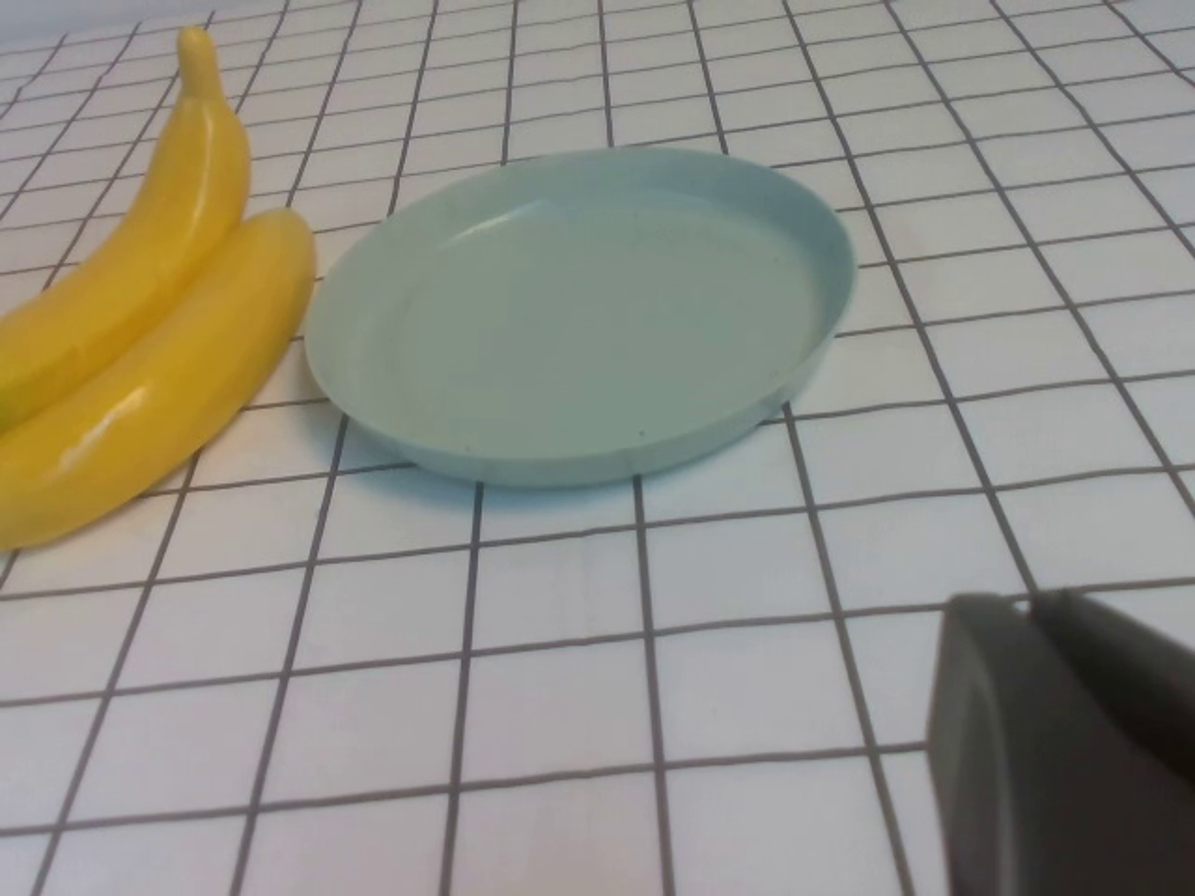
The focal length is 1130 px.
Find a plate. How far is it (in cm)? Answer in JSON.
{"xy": [579, 318], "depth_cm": 40.2}
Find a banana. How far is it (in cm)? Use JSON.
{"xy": [135, 420], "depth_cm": 34.4}
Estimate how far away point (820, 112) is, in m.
0.508
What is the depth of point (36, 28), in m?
0.728
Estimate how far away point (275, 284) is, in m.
0.398
